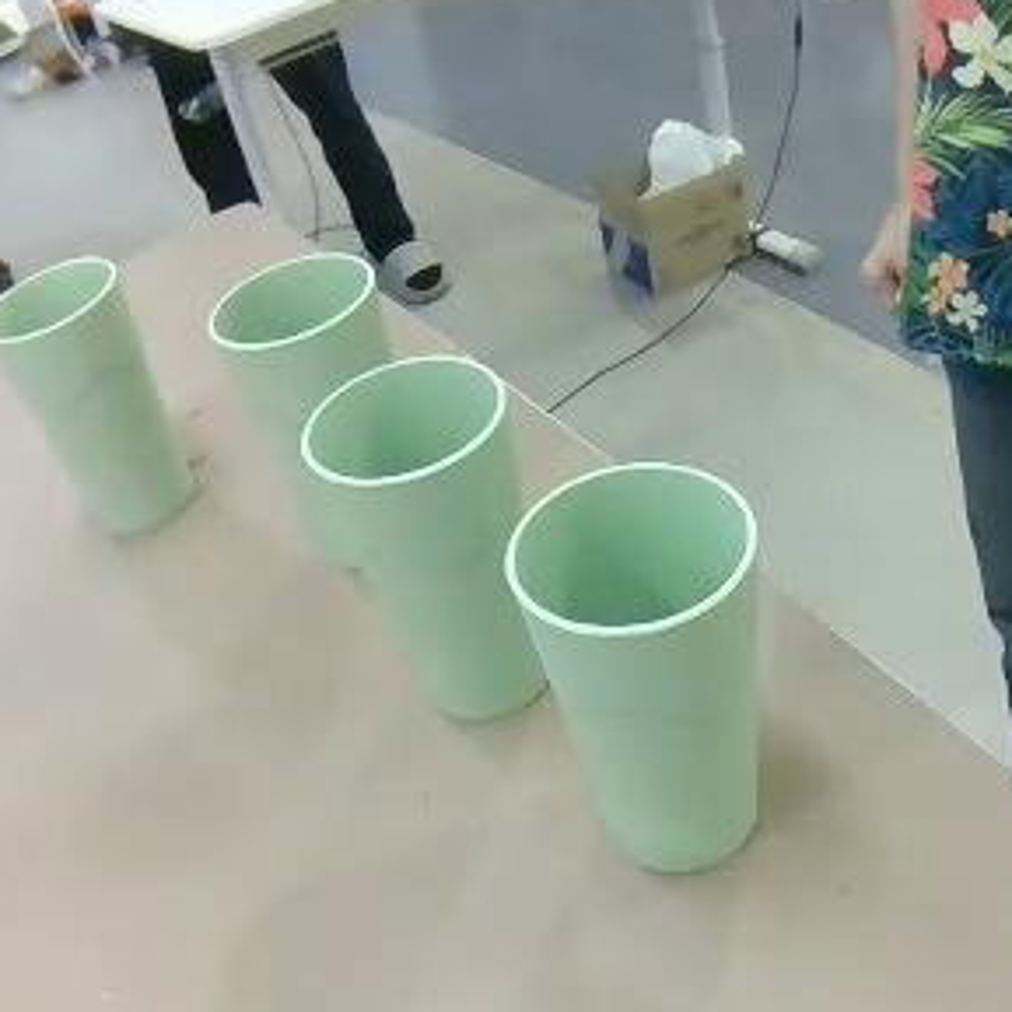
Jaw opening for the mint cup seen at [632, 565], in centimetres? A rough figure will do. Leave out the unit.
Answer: 7
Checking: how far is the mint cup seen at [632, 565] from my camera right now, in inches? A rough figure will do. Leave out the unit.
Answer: 19
